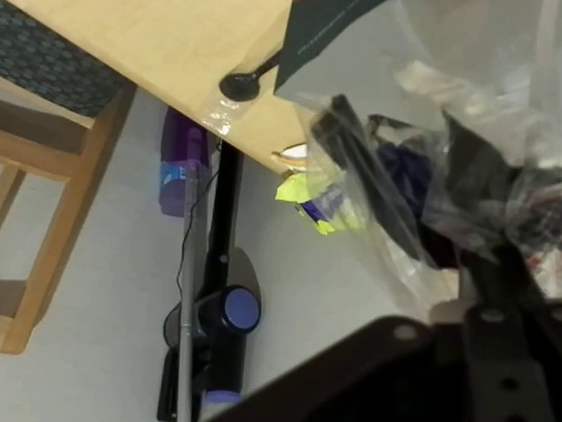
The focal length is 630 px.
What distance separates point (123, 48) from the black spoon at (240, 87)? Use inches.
4.4 in

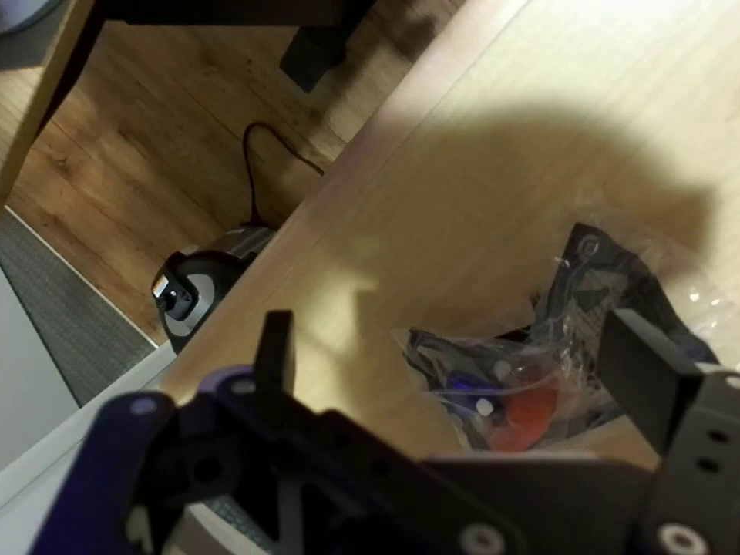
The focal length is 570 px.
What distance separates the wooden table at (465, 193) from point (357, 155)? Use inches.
2.7 in

